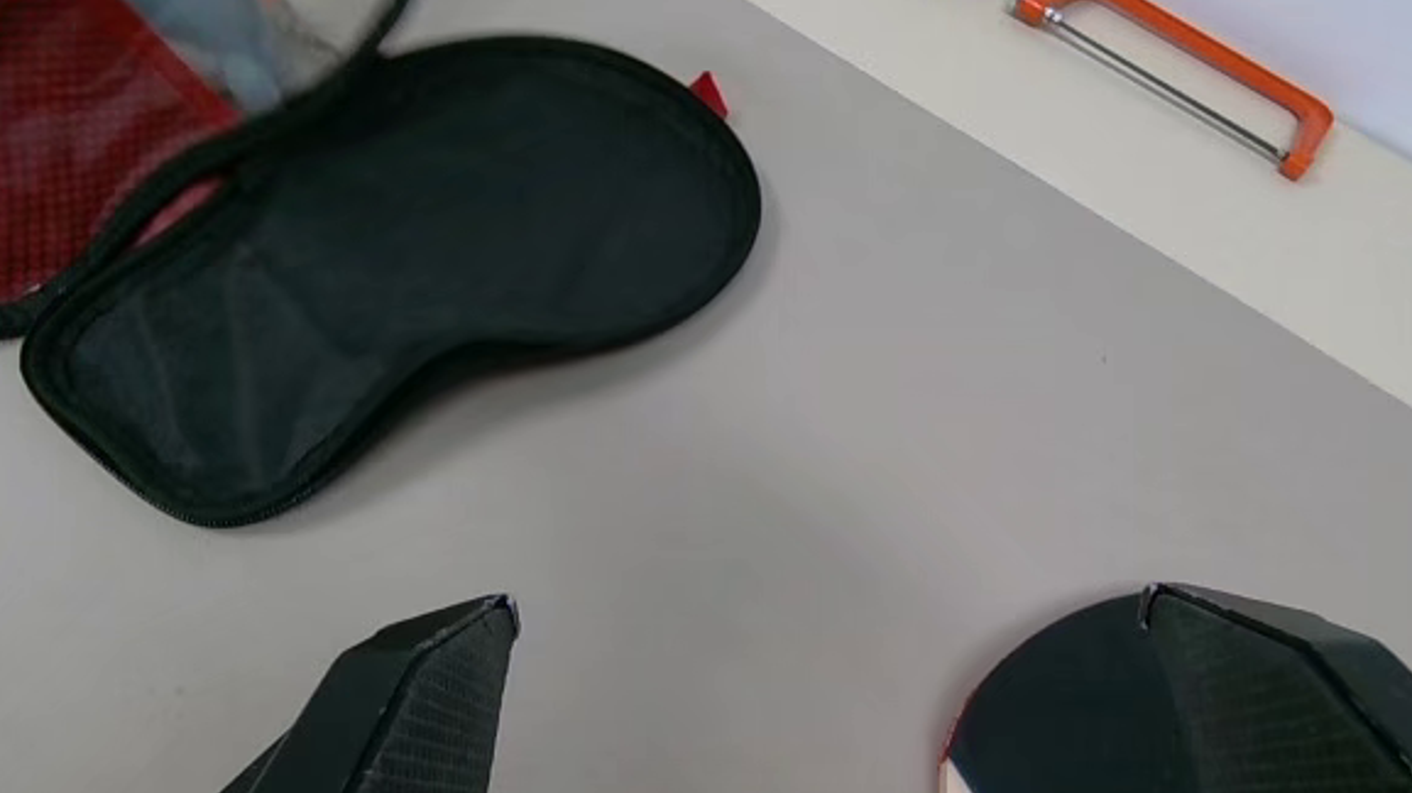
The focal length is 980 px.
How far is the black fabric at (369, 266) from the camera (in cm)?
35.9
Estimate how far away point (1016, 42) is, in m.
0.494
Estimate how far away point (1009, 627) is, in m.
0.307
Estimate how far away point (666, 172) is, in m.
0.391
